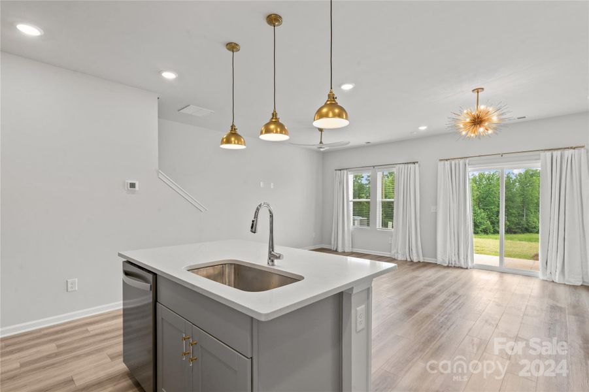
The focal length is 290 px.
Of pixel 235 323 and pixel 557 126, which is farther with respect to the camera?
pixel 557 126

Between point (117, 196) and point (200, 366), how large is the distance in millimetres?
2735

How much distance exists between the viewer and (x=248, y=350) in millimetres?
1177

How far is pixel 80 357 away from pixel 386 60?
390cm

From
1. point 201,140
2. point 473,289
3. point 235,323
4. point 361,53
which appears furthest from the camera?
point 201,140

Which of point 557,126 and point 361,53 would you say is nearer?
point 361,53

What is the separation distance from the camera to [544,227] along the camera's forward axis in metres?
4.82

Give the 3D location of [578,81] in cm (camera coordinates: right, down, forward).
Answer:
(336, -135, 342)

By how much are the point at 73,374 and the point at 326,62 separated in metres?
3.50

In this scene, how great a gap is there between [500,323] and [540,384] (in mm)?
1100

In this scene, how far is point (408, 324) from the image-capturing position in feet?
10.1

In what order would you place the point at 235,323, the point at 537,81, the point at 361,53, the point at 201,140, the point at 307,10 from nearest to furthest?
the point at 235,323
the point at 307,10
the point at 361,53
the point at 537,81
the point at 201,140

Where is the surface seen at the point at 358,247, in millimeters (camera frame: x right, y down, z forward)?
(1653, 1324, 7457)

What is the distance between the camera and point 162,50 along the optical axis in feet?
9.04

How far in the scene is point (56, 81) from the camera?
10.1ft

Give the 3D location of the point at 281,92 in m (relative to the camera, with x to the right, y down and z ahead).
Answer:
(-0.17, -1.37, 3.81)

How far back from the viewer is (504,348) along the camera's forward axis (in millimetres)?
2580

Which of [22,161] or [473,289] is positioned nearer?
[22,161]

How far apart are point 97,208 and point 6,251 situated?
833 mm

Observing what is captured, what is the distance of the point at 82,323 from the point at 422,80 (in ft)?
15.3

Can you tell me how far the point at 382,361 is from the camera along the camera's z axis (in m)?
2.40

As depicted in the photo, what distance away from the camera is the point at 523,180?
204 inches

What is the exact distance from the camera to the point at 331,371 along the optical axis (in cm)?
151
